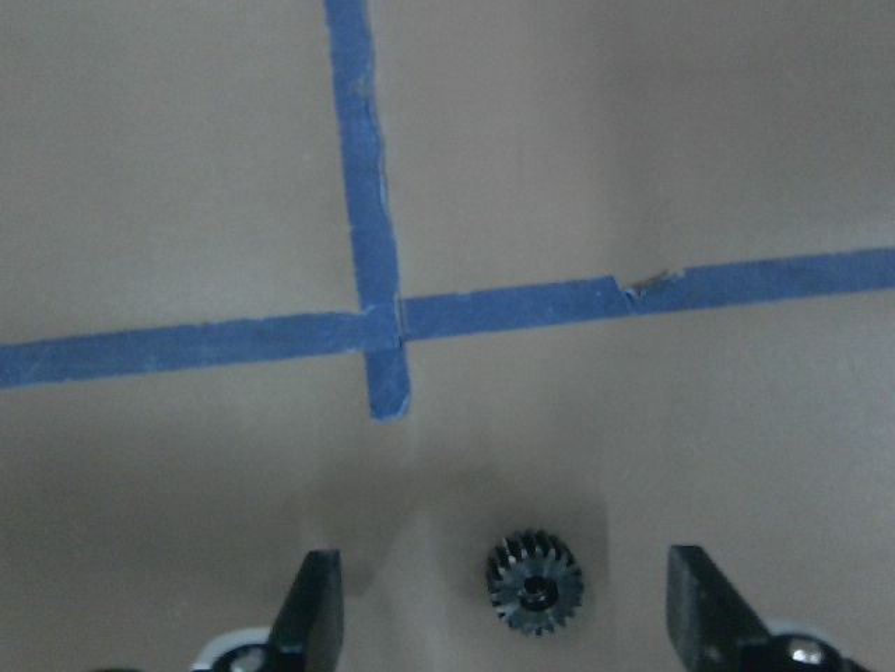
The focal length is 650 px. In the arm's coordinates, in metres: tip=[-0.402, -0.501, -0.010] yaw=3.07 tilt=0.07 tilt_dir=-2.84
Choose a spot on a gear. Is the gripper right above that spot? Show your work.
Gear: pixel (533, 574)
Where the gripper would land: (501, 571)
Gap right in the image ≈ 0.007 m
Gap up in the image ≈ 0.002 m
Image right, in the arm's axes = (cos(yaw), sin(yaw)) = (cos(3.07), sin(3.07)) = (-0.997, 0.072)
Image up, in the arm's axes = (-sin(yaw), cos(yaw)) = (-0.072, -0.997)
Move = gap right × image right + gap up × image up = 0.007 × (-0.997, 0.072) + 0.002 × (-0.072, -0.997) = (-0.007, -0.001) m
New position = tip + move = (-0.402, -0.501) + (-0.007, -0.001) = (-0.409, -0.502) m
Distance to move = √((-0.007)² + (-0.001)²) = 0.007 m
Lined up (within 0.02 m)? 0.007 < 0.02, so yes
